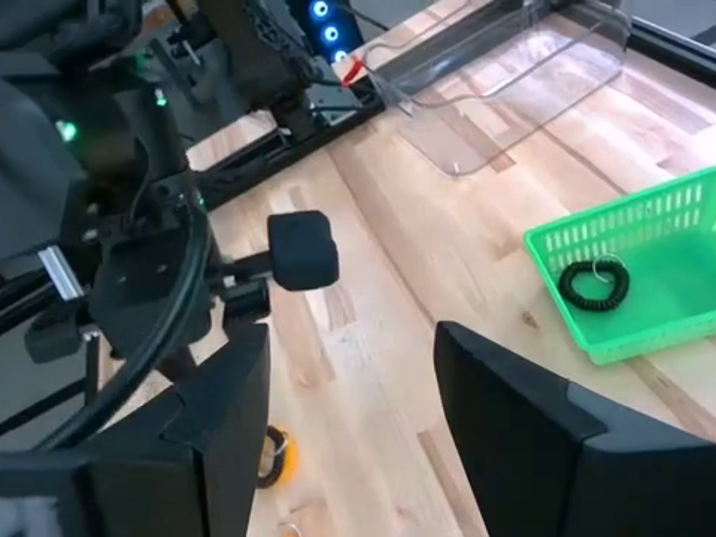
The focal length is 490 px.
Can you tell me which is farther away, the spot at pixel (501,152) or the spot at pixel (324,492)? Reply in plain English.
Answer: The farther one is the spot at pixel (501,152).
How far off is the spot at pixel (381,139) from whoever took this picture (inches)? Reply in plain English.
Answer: Approximately 24.9 inches.
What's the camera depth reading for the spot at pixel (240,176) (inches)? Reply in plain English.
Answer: I'd say 26.1 inches.
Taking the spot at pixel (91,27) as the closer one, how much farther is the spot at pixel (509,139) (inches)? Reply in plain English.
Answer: My estimate is 13.8 inches.
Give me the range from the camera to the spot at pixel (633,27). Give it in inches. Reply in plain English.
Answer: Close to 22.8 inches.
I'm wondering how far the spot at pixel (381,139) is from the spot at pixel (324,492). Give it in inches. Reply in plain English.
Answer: Straight line: 16.8 inches.
